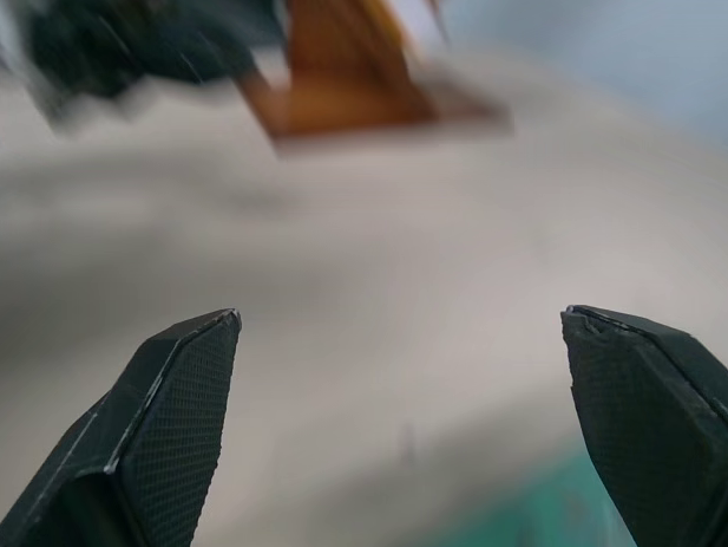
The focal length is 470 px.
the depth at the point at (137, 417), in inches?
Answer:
about 2.5 in
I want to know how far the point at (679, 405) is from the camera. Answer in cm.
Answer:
about 6.4 cm
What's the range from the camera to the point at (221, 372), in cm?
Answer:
about 9.1 cm
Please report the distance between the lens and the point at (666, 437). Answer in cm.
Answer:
about 6.7 cm
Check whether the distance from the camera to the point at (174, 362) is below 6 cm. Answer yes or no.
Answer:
no
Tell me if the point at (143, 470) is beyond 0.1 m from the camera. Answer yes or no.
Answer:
no
